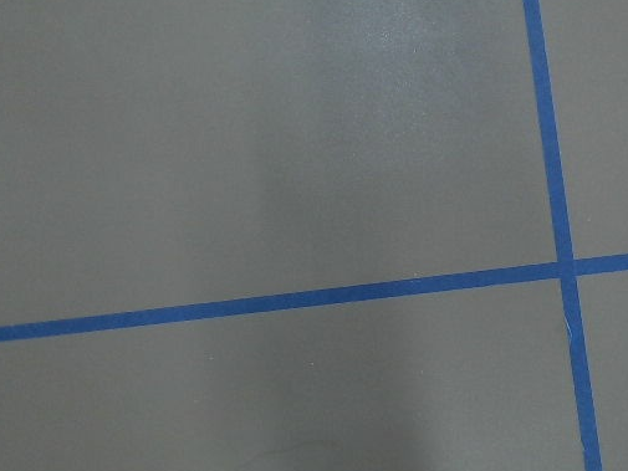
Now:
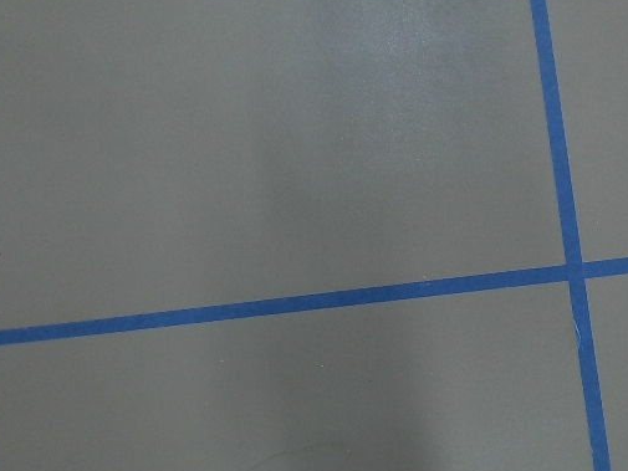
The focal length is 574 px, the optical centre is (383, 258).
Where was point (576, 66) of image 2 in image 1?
[568, 62]
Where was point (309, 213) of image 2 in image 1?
[299, 209]
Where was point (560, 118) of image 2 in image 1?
[552, 114]
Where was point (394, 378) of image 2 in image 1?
[385, 376]
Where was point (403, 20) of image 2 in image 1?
[394, 15]
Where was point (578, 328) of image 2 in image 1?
[570, 326]
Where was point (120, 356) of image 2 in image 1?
[108, 353]
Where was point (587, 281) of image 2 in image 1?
[578, 278]
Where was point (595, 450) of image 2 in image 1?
[585, 448]
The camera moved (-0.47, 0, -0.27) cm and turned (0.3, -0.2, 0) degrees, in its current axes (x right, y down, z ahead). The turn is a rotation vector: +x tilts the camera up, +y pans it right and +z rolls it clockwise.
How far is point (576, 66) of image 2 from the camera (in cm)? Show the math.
Same point in image 1: (568, 62)
Lens distortion: small
Corrected for the turn = (568, 62) rotated by (-0.3, 0.2, 0) degrees = (570, 65)
Shift in x = 570 - 576 = -6 px, too small to triangulate
Depth by eye: about 36.6 cm
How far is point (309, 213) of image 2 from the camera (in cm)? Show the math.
Same point in image 1: (299, 209)
Lens distortion: small
Corrected for the turn = (299, 209) rotated by (-0.3, 0.2, 0) degrees = (301, 212)
Shift in x = 301 - 309 = -8 px, too small to triangulate
Depth by eye: about 37.4 cm
